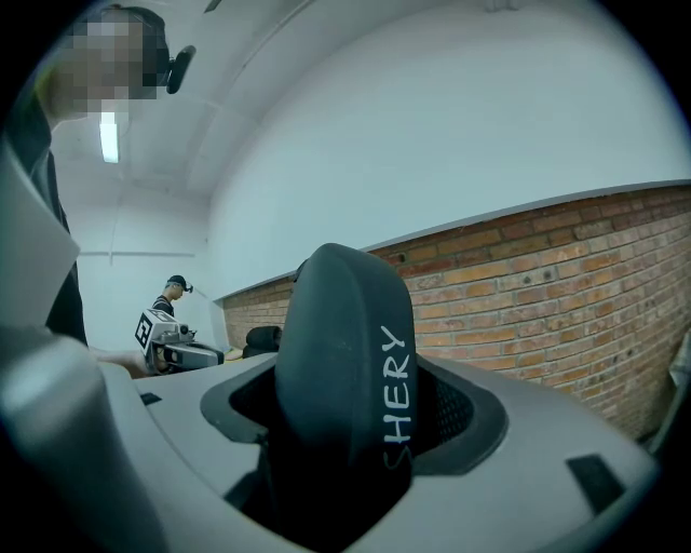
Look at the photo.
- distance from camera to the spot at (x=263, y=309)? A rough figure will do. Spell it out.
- fifty-two inches
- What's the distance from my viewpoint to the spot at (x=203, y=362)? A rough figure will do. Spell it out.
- eight inches
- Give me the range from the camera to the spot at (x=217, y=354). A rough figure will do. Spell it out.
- eight inches
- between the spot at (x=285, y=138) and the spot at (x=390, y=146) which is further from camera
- the spot at (x=285, y=138)
